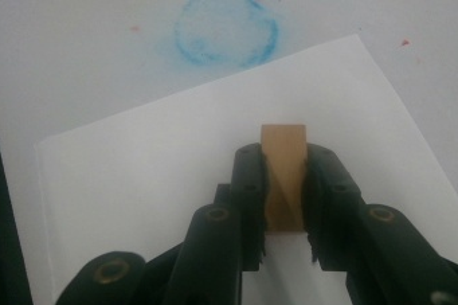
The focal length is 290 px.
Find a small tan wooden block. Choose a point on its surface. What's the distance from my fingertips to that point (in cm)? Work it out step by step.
Where the fingertips would meet: pixel (281, 178), depth ≈ 11.2 cm
Small tan wooden block: pixel (284, 137), depth ≈ 9.6 cm
Ahead = object depth − fingertip depth = 9.6 − 11.2 = -1.6 cm
Right of the fingertips ≈ -0.1 cm
Down from the fingertips ≈ -1.4 cm
Total distance = √(ahead² + right² + down²) = √((-1.6)² + (-0.1)² + (-1.4)²) = 2.1 cm
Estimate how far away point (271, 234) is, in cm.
9.1
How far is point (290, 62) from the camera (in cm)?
13.2
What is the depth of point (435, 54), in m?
0.137
